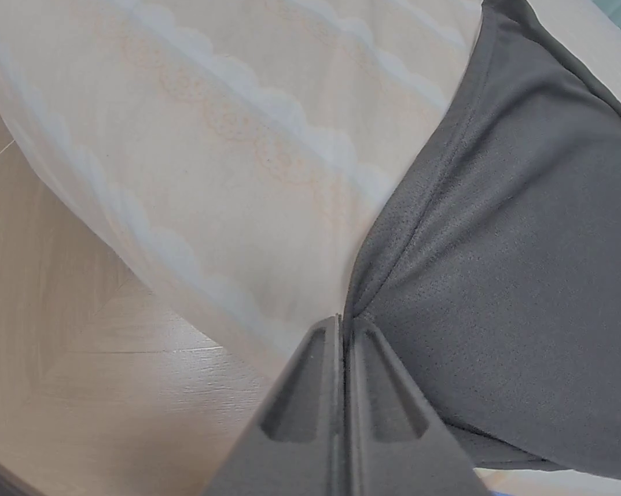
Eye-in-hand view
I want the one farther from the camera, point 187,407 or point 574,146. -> point 187,407
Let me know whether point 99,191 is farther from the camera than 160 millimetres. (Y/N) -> N
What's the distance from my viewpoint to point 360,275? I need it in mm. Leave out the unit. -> 112
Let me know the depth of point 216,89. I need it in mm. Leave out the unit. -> 117
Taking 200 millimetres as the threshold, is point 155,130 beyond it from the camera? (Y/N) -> N
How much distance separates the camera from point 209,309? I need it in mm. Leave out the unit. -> 119
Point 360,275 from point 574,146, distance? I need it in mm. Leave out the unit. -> 191
